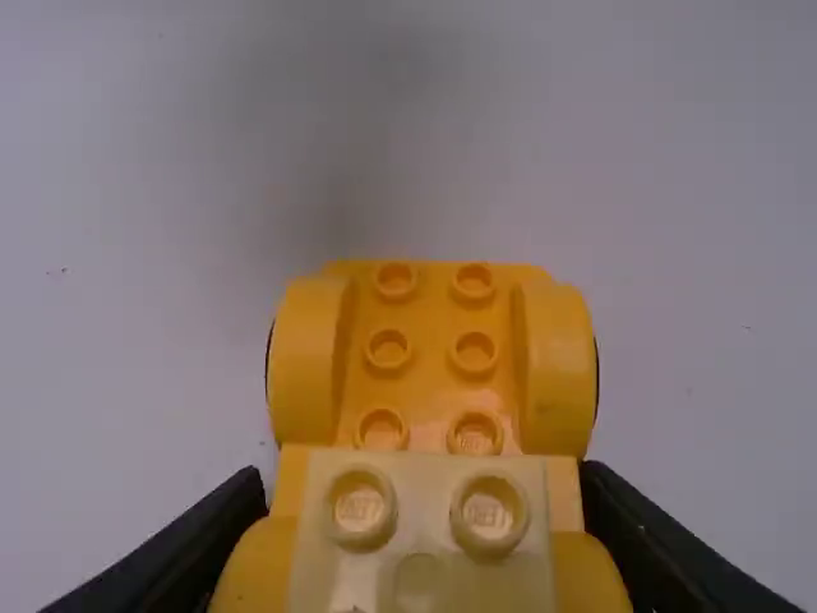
Which direction and how far sideways to align the fingertips with the cream brick at (415, 579)?

Left 0.001m.

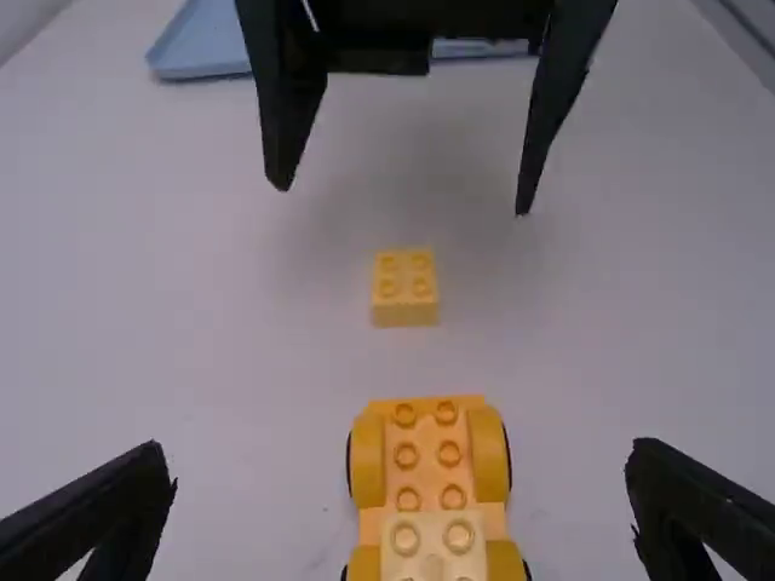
Which direction and how far sideways to align the fingertips with the paler block at (432, 548)?

Right 0.010m.

